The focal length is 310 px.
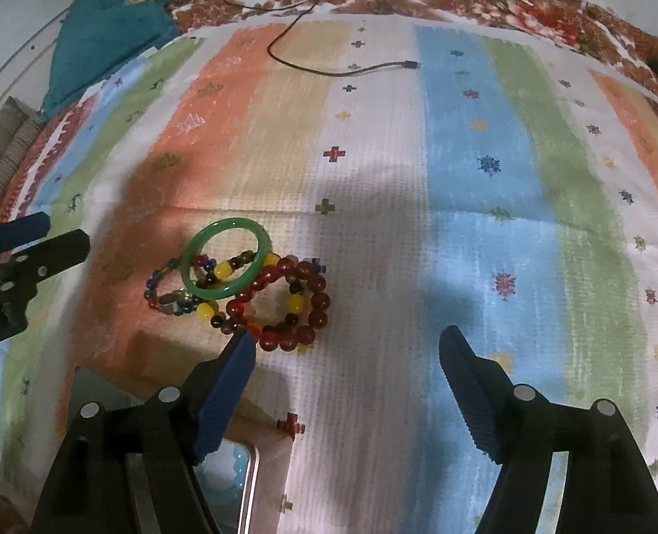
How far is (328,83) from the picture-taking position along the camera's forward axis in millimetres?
317

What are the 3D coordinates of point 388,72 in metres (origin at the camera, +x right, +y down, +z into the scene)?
(0.069, -0.240, 0.316)

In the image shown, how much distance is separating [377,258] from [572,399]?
18.9 cm

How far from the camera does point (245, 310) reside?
0.217 meters

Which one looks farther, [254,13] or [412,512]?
[254,13]

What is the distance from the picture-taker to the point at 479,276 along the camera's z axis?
203mm

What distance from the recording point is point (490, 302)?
196mm

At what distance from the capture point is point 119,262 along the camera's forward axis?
24.7 cm

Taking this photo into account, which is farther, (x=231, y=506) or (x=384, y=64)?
(x=384, y=64)

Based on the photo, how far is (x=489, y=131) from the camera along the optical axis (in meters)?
0.260

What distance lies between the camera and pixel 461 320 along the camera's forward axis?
0.638 feet

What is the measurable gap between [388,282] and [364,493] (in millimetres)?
147

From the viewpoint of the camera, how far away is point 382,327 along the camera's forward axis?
0.201 metres

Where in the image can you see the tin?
(239, 489)

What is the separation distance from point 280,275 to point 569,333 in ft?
0.748

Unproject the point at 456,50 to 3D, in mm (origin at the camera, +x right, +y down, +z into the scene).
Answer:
(180, -317, 335)

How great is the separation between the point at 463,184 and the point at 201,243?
9.01 inches

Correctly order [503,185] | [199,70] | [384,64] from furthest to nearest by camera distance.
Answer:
[199,70] → [384,64] → [503,185]
